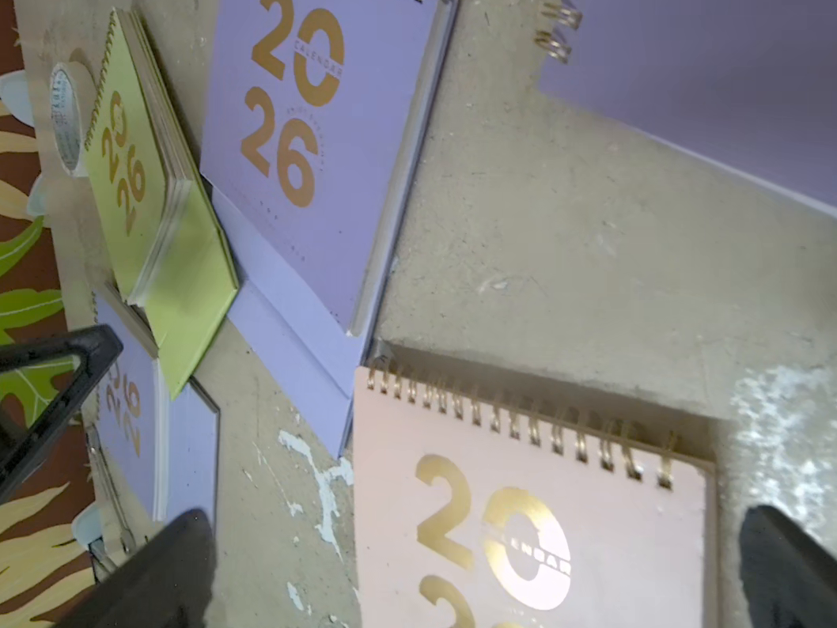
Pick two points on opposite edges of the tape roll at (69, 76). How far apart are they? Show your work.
Physical size ≈ 9.7 cm
Edges: (65, 169), (73, 61)
Size in the image = √((73 − 65)² + (169 − 61)²) = 108 px
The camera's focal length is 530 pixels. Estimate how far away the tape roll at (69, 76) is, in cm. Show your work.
Distance from the camera = focal length × physical size ÷ size in the image = 530 × 9.7 ÷ 108 = 47.6 cm
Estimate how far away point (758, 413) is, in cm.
14.2
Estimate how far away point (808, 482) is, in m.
0.136
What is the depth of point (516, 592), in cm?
18.4
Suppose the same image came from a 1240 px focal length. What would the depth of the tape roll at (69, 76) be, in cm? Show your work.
Distance from the camera = focal length × physical size ÷ size in the image = 1240 × 9.7 ÷ 108 = 111.4 cm
